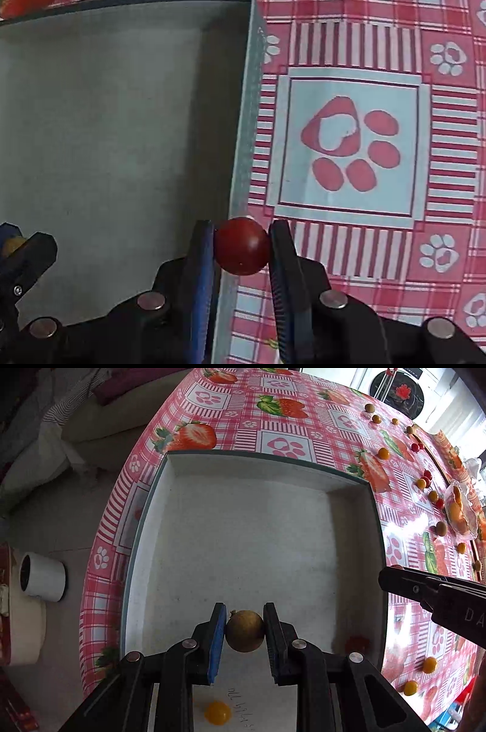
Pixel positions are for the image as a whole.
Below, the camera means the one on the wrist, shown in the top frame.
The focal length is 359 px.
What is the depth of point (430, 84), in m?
0.154
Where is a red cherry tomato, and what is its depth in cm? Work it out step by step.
Pixel: (243, 246)
Opposite edges: (242, 216), (242, 276)
Apparent span = 276 - 216 = 60 px
Actual span: about 2.0 cm
Depth = focal length * actual span / apparent span = 359 * 2.0 / 60 = 12.0 cm
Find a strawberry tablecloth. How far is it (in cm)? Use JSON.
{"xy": [353, 130], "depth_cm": 16.2}
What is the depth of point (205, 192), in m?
0.176
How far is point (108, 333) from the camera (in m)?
0.066
